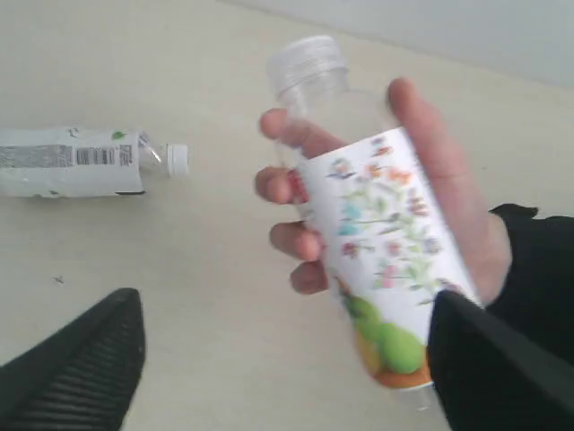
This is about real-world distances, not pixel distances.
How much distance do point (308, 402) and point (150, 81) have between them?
1.201 ft

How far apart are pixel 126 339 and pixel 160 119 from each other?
39.8 cm

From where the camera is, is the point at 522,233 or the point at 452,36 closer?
the point at 522,233

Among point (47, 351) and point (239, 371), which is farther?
point (239, 371)

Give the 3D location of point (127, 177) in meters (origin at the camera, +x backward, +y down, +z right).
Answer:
(-0.394, -0.019, -0.140)

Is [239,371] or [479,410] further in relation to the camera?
[239,371]

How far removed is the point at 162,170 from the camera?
1.370 ft

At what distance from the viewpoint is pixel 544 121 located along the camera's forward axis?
1.661ft

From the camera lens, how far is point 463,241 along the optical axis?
0.718 ft

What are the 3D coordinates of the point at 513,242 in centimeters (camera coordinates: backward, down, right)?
(-25.1, 2.5, 12.8)

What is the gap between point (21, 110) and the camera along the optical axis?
0.465 metres

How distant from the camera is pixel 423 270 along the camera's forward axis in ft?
0.566

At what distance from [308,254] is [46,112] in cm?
39.8

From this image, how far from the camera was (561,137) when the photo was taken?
498 mm

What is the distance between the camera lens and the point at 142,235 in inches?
16.44

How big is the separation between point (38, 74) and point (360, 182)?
449 mm

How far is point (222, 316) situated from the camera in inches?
15.39

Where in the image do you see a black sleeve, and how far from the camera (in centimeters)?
[529,270], 24.7 centimeters
